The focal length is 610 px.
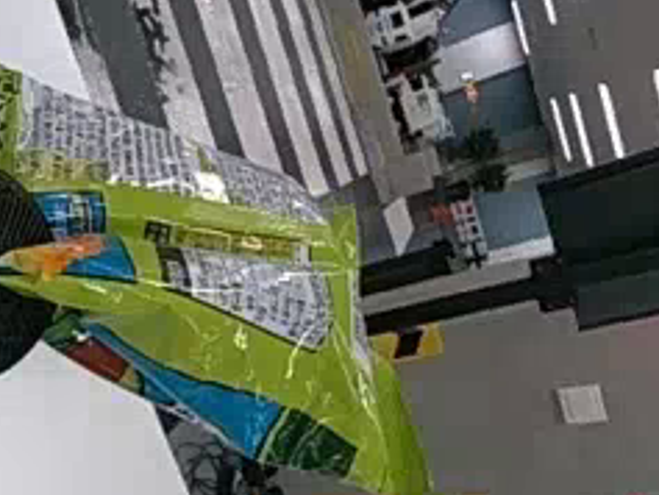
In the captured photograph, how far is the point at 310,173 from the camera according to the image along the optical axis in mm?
4215

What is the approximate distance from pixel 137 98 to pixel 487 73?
1328.9 centimetres

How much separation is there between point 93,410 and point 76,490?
67 mm

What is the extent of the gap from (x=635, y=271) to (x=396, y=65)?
913.5cm

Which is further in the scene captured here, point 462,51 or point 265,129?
point 462,51

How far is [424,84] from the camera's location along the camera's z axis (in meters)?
9.097

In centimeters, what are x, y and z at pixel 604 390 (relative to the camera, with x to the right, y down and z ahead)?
(86.7, 46.0, 205.1)

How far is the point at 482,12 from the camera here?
14180mm

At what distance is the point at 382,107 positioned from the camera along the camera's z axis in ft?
24.428

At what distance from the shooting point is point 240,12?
361.8cm

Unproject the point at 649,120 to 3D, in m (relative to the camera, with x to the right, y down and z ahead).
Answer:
(3.126, -1.249, 6.510)

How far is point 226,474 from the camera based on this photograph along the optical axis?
204.1 cm

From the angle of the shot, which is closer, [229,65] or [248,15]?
[229,65]

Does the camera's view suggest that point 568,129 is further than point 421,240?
Yes

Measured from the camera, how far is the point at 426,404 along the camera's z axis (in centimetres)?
220.1

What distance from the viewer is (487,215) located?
47.921 feet

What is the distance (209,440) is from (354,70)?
547.8 cm

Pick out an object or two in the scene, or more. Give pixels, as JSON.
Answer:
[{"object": "green snack bag", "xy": [243, 234]}]
